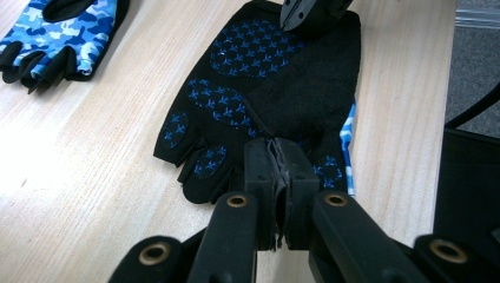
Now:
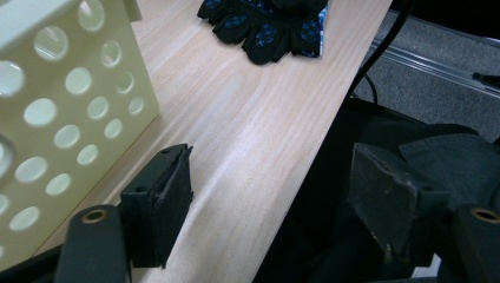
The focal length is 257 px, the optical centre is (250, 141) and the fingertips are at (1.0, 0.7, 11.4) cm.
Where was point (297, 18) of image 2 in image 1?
[307, 143]
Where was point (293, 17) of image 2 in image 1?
[299, 141]
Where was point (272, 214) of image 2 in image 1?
out of view
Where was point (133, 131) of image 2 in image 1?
out of view
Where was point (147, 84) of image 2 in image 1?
out of view
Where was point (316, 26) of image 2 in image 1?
[336, 164]
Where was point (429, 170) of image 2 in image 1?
out of view
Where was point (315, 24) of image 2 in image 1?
[333, 160]
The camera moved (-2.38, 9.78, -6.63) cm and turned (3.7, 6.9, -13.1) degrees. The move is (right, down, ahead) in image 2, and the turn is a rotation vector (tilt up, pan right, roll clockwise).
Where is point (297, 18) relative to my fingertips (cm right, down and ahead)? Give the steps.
Same point in image 1: (307, 143)
Lens distortion: small
Without the rotation = (307, 143) rotated by (-3.7, -6.9, 13.1) degrees = (272, 169)
Disparity in y = 169 - 18 = 151 px
Pixels from centre = 169 - 141 = 28 px
Depth = (focal length * move down - pixels from centre * move ahead) / disparity = (257 * 9.78 - 28 * (-6.63)) / 151 = (2513.46 - (-185.64)) / 151 = 2699.1 / 151 = 17.9 cm
Right of the camera = (x - centre x) * depth / focal length = (297 - 250) * 17.9 / 257 = 3.3 cm
Down from the camera = (y - centre y) * depth / focal length = (18 - 141) * 17.9 / 257 = -8.6 cm
Offset = (right, down, depth) - fingertips = (3.3, -8.6, 17.9) - (1.0, 0.7, 11.4) = (2.3, -9.3, 6.5) cm
Would closing now pinch that exact spot? no
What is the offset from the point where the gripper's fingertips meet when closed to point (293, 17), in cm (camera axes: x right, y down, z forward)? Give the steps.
Same point in image 1: (299, 141)
Lens distortion: small
Without the rotation = (299, 141) rotated by (-3.7, -6.9, 13.1) degrees = (265, 165)
Disparity in y = 165 - 17 = 148 px
Pixels from centre = 165 - 141 = 24 px
Depth = (focal length * move down - pixels from centre * move ahead) / disparity = (257 * 9.78 - 24 * (-6.63)) / 148 = (2513.46 - (-159.12)) / 148 = 2672.58 / 148 = 18.1 cm
Right of the camera = (x - centre x) * depth / focal length = (293 - 250) * 18.1 / 257 = 3.0 cm
Down from the camera = (y - centre y) * depth / focal length = (17 - 141) * 18.1 / 257 = -8.7 cm
Offset = (right, down, depth) - fingertips = (3.0, -8.7, 18.1) - (1.0, 0.7, 11.4) = (2.0, -9.4, 6.7) cm
Would closing now pinch that exact spot? no
